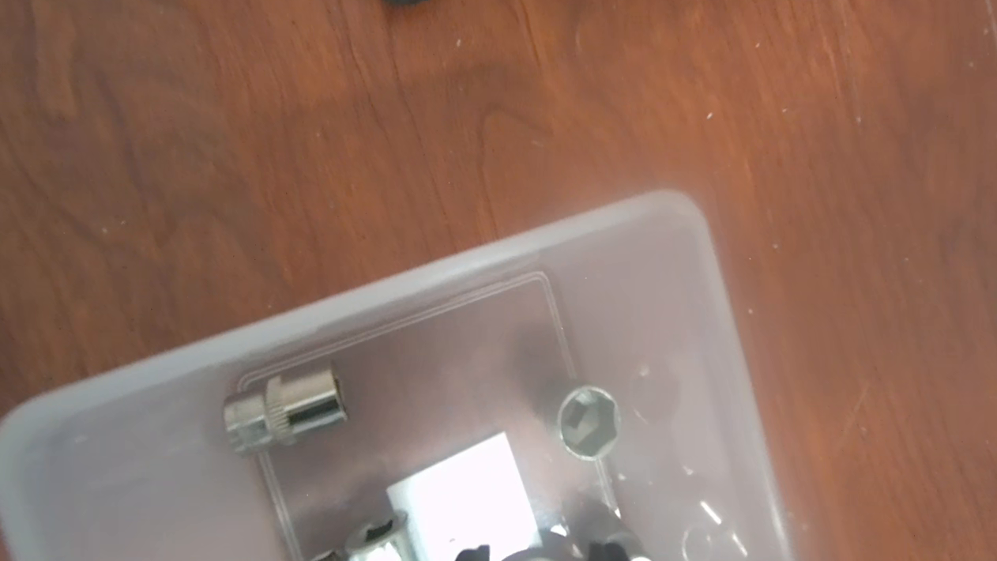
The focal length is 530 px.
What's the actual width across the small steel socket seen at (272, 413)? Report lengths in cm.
1.6 centimeters
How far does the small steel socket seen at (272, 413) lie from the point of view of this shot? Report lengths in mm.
132 millimeters
